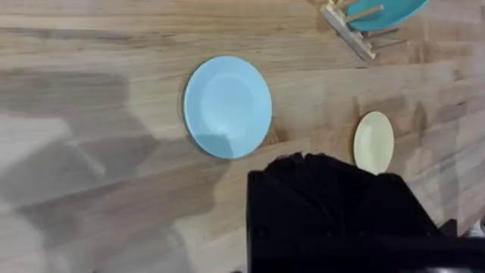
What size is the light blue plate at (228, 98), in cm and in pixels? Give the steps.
Real span ≈ 11.4 cm
Opposite edges: (228, 56), (228, 158)
Span in pixels = 158 − 56 = 102 px
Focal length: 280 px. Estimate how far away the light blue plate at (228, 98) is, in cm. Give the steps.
Distance = focal length × real span ÷ span in pixels = 280 × 11.4 ÷ 102 = 31.3 cm
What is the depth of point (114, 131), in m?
0.256
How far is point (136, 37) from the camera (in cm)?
26.4
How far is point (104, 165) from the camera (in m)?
0.253
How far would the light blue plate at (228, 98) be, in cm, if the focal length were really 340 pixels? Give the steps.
Distance = focal length × real span ÷ span in pixels = 340 × 11.4 ÷ 102 = 38.0 cm
